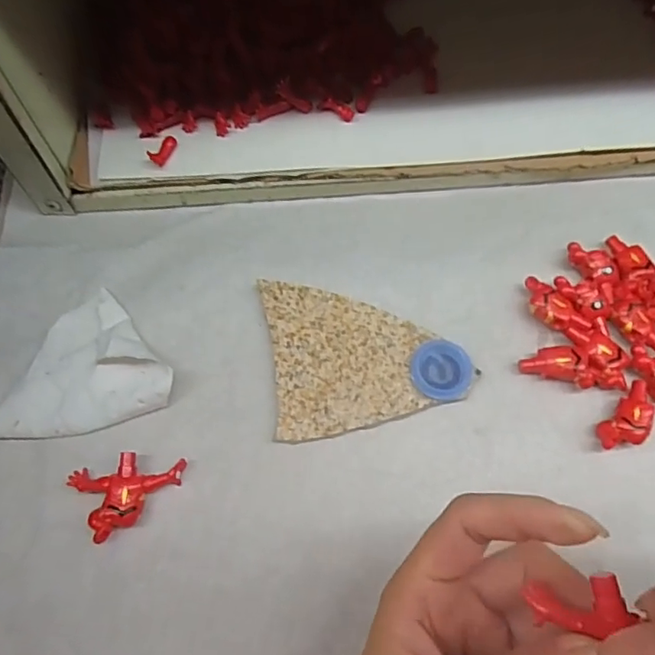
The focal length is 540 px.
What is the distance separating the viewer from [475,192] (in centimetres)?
32.0

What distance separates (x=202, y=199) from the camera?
1.012 feet

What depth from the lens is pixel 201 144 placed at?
0.309 metres

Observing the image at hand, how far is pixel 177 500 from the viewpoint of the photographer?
0.810ft

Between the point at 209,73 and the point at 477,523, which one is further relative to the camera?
the point at 209,73

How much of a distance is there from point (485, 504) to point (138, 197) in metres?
0.240

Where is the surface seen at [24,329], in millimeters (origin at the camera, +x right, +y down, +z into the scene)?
(-152, 1, 271)

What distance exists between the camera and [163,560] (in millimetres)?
236

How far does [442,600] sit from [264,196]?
0.738ft

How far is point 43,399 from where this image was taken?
0.257 meters

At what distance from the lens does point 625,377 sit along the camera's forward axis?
26.9 centimetres

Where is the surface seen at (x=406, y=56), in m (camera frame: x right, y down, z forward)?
(0.048, -0.166, 0.335)

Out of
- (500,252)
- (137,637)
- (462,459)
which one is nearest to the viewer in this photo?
(137,637)

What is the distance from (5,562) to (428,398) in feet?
0.658

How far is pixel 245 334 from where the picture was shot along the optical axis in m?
0.279

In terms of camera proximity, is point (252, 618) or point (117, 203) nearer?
point (252, 618)

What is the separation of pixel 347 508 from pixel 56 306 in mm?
179

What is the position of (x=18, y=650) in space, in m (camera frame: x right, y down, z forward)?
(-0.124, 0.130, 0.216)

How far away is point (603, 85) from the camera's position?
338 mm

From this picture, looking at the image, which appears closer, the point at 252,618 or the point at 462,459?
the point at 252,618

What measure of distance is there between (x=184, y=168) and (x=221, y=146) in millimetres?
26

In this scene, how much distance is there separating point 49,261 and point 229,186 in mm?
105

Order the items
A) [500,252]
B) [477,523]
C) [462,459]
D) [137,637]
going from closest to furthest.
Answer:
[477,523], [137,637], [462,459], [500,252]
